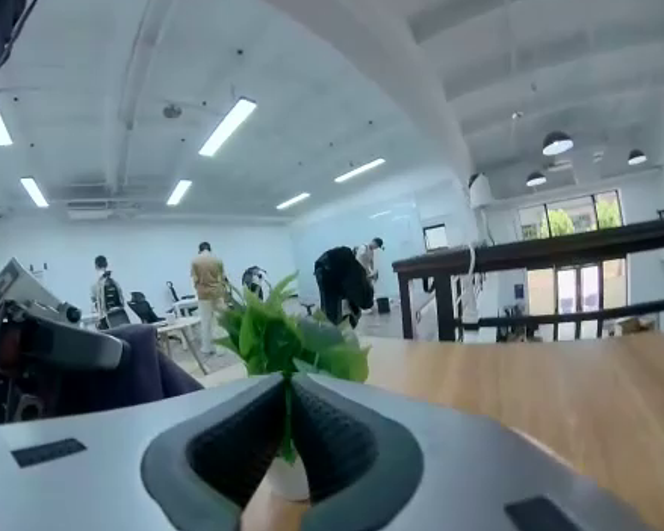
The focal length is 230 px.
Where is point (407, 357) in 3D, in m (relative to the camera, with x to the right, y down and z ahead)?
(0.217, 0.256, 0.622)

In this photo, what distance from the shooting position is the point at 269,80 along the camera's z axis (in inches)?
100.73

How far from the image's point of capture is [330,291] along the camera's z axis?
2.215 metres

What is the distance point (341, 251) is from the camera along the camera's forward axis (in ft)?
7.073

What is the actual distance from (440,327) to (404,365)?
29.8 centimetres

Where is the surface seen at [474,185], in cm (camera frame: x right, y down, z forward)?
(47.7, -25.7, 69.9)

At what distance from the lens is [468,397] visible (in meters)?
0.394

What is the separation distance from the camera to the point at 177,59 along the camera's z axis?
1.658m

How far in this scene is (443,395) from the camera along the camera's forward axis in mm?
420

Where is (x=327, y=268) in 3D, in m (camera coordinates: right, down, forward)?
(-0.040, 0.029, 2.132)

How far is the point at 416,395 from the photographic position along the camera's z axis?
0.438 metres

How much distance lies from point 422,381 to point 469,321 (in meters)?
0.357

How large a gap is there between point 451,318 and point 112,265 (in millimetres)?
5809

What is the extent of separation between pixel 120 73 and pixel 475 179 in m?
3.279

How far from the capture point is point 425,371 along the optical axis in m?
0.530

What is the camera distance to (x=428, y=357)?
60.1cm
